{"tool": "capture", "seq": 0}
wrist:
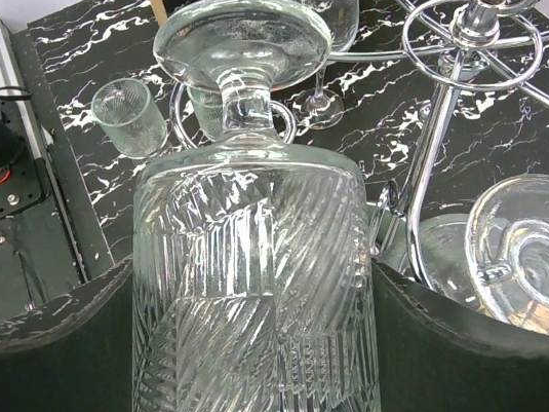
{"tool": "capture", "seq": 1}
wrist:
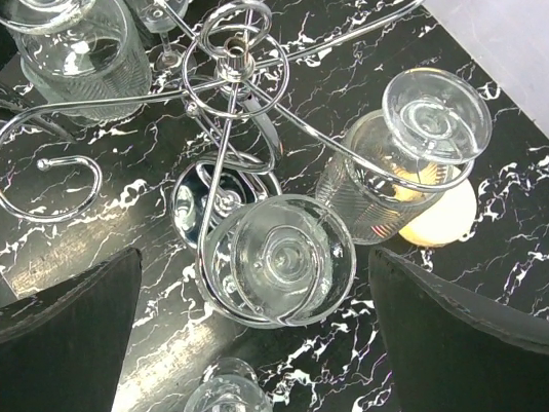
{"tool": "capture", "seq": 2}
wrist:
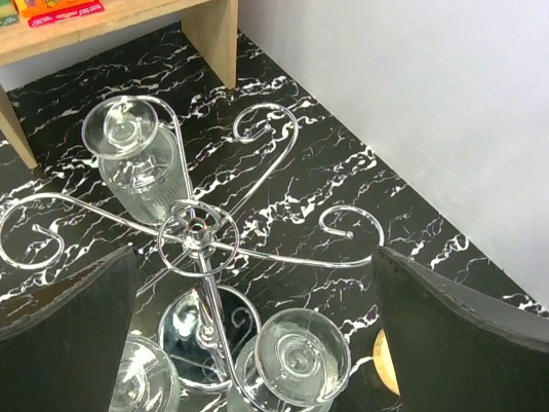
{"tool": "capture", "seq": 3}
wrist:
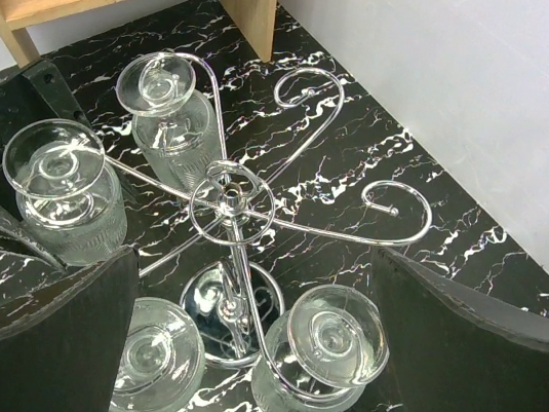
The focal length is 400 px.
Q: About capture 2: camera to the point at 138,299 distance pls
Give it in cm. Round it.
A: approx. 57 cm
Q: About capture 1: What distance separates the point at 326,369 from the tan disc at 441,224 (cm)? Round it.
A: approx. 23 cm
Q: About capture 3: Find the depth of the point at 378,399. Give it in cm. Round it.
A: approx. 52 cm
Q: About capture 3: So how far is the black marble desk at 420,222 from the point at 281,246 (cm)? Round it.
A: approx. 23 cm
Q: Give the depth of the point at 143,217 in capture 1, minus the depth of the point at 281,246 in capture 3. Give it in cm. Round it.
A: -10 cm
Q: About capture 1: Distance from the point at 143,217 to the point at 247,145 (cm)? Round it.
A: approx. 17 cm
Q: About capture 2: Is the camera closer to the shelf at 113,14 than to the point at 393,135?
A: yes
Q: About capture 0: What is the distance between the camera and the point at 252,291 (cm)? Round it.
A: approx. 9 cm
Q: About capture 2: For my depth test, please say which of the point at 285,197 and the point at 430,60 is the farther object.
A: the point at 285,197
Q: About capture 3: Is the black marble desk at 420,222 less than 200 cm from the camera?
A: yes
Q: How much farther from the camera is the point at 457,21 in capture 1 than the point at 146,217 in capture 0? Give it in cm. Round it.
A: 50 cm
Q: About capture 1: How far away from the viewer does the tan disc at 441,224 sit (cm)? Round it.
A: approx. 51 cm
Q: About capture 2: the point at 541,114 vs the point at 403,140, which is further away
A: the point at 403,140
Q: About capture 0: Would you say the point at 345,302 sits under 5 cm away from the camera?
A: no
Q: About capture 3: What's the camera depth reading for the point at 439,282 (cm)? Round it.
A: approx. 11 cm
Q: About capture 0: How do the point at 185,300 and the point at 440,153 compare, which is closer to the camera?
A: the point at 185,300
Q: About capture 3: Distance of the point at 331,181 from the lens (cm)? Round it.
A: approx. 66 cm
